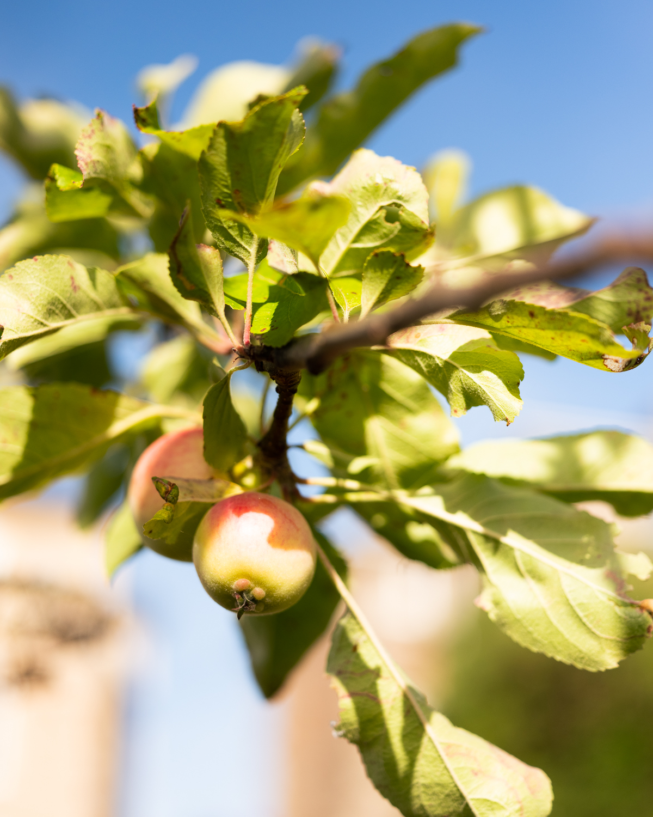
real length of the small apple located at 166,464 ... 2.8 cm
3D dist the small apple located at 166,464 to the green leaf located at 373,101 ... 13.1 cm
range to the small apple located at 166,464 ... 20.6 cm
